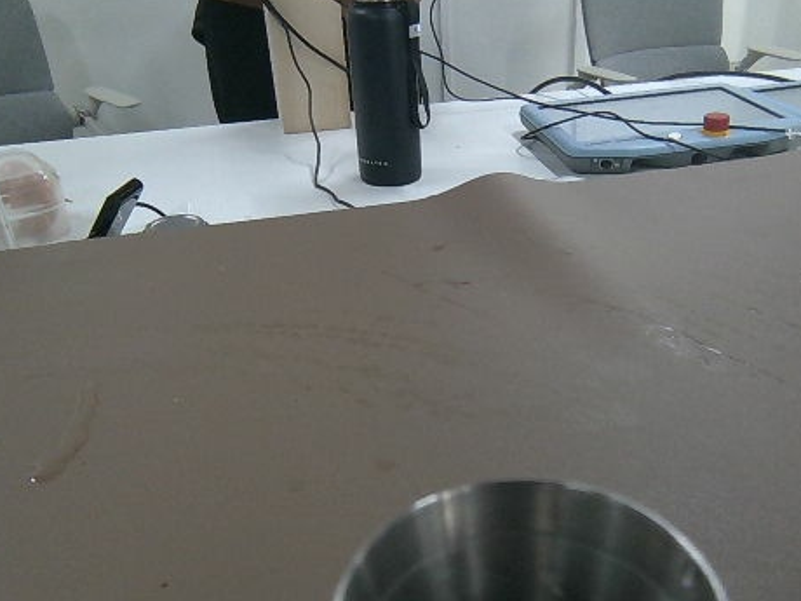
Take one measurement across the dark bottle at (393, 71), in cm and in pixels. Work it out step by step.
True span ≈ 7.1 cm
Endpoints: (350, 73), (418, 70)
Span in the image = √((418 - 350)² + (73 - 70)²) = 68 px
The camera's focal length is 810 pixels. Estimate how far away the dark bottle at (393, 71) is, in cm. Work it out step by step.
Depth = focal length × true span / span in the image = 810 × 7.1 / 68 = 84.6 cm
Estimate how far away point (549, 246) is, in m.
0.474
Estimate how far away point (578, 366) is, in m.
0.360
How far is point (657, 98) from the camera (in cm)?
106.0
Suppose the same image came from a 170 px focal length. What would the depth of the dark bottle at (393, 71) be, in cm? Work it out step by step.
Depth = focal length × true span / span in the image = 170 × 7.1 / 68 = 17.8 cm
